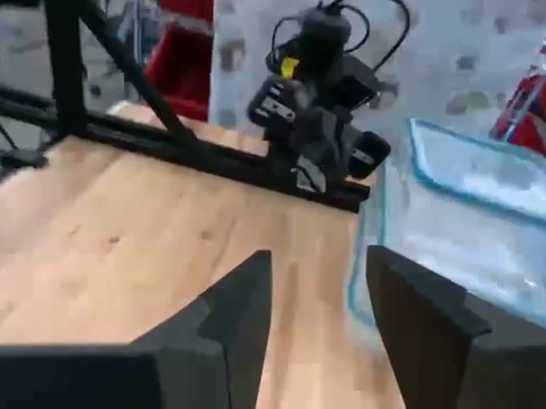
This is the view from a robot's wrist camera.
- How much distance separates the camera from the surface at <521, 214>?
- 309 mm
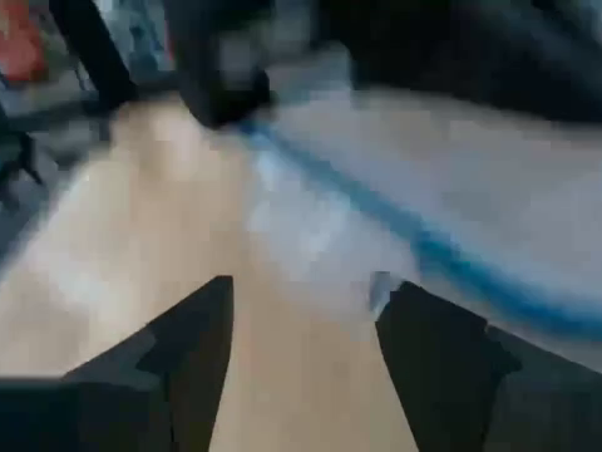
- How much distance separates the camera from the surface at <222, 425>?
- 172 mm
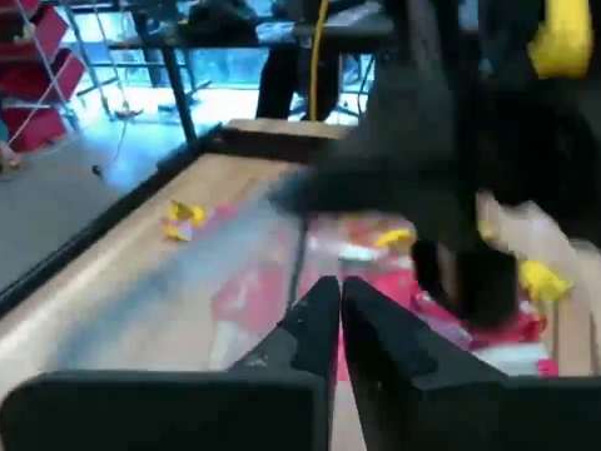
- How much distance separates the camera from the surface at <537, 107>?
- 167 mm
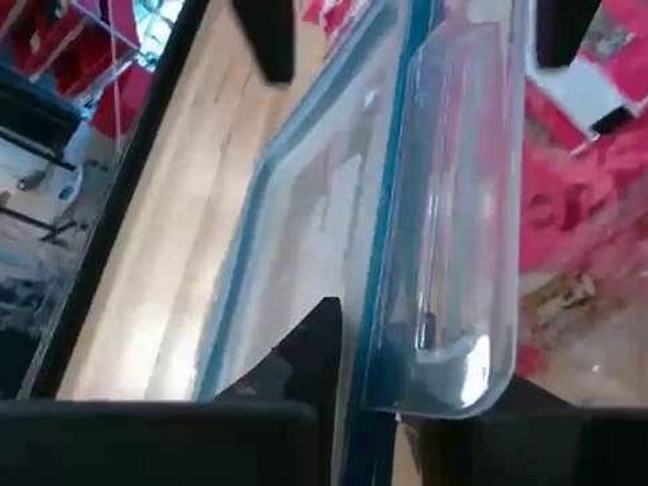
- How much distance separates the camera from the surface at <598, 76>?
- 164 mm
